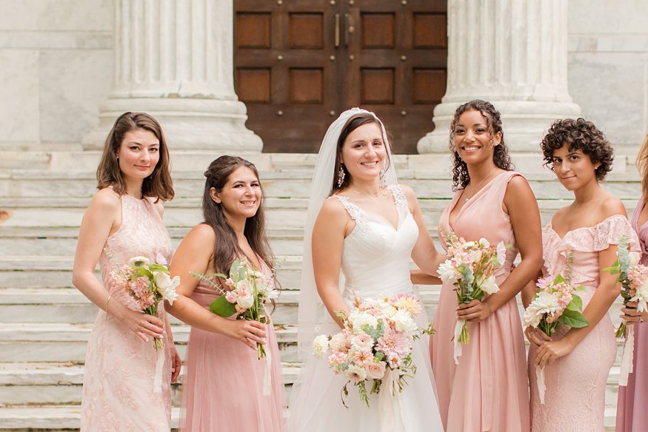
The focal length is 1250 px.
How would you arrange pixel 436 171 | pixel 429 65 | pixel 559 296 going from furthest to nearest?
pixel 429 65, pixel 436 171, pixel 559 296

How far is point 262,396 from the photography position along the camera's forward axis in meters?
5.74

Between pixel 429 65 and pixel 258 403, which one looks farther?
pixel 429 65

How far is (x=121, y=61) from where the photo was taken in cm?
1136

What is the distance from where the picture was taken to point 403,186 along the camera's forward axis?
599 centimetres

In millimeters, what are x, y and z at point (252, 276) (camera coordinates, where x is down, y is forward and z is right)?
(266, 5521, -312)

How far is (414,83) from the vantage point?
1385 cm

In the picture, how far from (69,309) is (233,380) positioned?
344 cm

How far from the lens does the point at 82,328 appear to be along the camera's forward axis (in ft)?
28.4

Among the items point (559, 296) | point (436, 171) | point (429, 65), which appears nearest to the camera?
point (559, 296)

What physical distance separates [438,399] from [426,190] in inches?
181

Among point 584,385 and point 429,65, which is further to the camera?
point 429,65

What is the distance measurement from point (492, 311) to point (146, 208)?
166 centimetres

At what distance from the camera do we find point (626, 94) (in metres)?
13.5

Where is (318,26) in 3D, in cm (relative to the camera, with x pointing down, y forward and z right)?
(-209, 1393, -5)

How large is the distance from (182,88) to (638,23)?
5.32m

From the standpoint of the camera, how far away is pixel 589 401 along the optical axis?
5585mm

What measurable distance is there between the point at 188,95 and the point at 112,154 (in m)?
5.47

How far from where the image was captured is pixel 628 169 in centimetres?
1065

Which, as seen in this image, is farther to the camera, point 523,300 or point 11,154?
point 11,154

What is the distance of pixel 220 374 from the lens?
572cm

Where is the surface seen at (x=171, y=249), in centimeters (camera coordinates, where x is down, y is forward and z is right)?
(16, 582, -70)

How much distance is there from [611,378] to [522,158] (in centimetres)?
331
